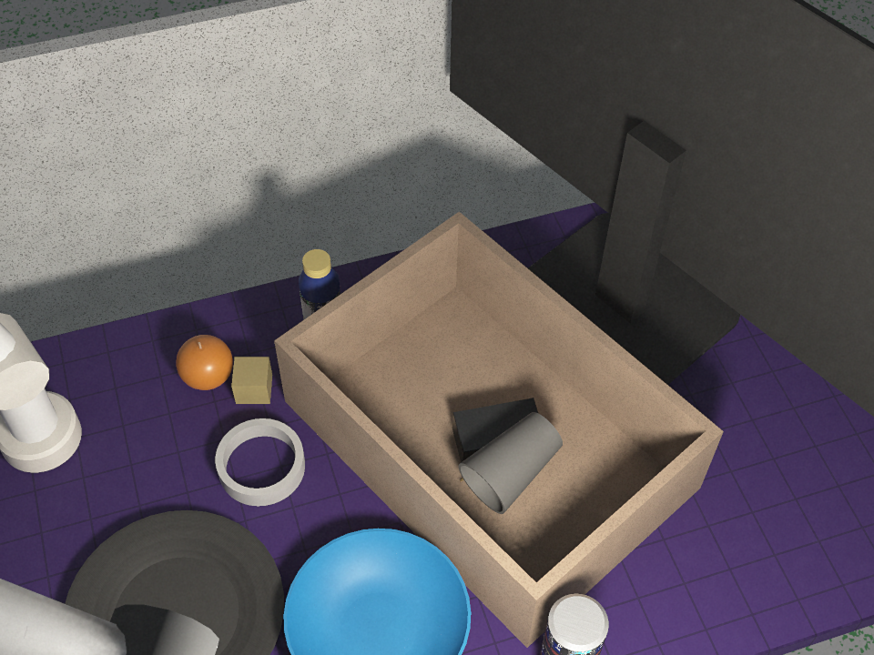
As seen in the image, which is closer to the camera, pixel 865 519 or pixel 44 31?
pixel 865 519

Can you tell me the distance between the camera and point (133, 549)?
4.005 feet

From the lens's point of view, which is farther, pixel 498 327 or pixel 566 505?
pixel 498 327

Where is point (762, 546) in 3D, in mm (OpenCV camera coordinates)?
(336, 226, 1242)

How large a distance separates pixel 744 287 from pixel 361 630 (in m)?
0.52

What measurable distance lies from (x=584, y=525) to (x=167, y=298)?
2.365 feet

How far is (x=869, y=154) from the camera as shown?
3.295ft

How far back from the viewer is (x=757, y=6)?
1.00 metres

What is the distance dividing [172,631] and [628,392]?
0.72 m

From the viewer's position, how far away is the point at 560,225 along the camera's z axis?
4.877ft

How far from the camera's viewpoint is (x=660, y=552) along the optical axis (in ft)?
4.06

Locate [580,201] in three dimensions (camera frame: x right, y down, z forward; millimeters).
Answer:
(214, -188, 1799)

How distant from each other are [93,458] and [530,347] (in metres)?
0.49

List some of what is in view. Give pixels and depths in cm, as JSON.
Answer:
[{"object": "monitor", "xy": [696, 167], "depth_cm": 118.5}]

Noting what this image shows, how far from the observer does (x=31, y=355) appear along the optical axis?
116.1 centimetres

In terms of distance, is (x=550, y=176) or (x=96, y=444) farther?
(x=550, y=176)

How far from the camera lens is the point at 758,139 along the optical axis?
3.593ft

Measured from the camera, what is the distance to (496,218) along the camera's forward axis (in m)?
1.77
